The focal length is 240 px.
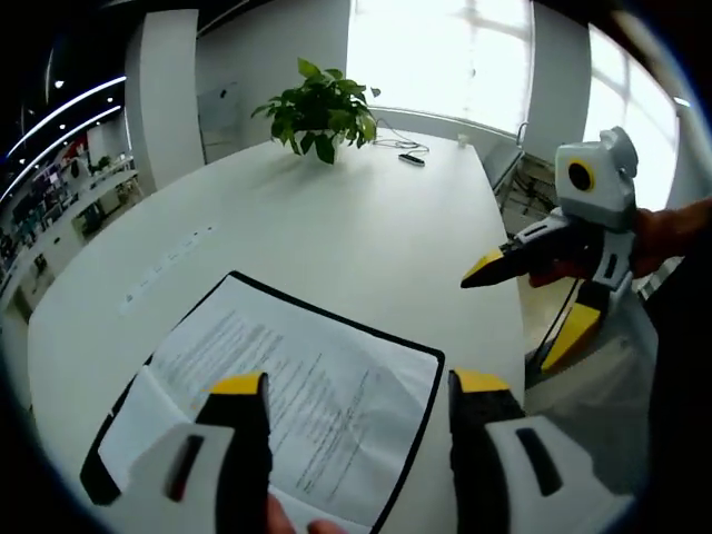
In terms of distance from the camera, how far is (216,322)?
24.7 cm

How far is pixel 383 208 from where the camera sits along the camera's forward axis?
0.499 meters

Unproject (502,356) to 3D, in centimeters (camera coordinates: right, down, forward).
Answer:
(17.6, 11.0, 23.3)

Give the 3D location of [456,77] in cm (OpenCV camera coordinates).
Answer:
(90.2, -174.7, 148.3)

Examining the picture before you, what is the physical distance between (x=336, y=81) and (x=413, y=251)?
0.623 meters

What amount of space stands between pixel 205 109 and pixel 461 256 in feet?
11.805

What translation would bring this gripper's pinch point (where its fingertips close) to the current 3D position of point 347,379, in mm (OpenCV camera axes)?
(-14, 50, 90)

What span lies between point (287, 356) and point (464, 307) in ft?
0.761

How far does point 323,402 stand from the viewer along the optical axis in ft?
0.619

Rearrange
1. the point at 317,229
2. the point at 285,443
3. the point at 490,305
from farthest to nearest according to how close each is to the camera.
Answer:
the point at 317,229
the point at 490,305
the point at 285,443

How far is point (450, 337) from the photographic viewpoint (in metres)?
0.257

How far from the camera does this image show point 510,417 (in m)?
0.056

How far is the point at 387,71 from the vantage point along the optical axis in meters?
1.650

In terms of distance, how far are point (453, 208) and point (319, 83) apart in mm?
544

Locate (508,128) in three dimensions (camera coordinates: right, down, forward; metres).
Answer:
(1.428, -1.317, 1.595)

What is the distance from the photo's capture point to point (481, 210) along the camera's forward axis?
0.530 m

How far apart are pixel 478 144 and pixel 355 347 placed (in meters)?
2.286

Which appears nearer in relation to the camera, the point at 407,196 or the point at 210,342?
the point at 210,342

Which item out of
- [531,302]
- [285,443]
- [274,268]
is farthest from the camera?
[531,302]

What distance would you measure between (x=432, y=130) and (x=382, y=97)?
0.593 m

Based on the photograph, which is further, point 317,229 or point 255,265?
point 317,229

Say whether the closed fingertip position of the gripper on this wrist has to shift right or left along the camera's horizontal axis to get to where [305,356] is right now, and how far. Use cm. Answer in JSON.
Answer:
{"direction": "left", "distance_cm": 5.8}

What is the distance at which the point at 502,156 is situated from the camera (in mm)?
760

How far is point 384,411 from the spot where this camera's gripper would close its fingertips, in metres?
0.098

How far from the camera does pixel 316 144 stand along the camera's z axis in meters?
0.623

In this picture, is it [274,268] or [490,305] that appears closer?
[490,305]

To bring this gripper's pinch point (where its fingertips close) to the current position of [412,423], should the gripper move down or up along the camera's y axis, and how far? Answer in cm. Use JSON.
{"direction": "down", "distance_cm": 7.9}
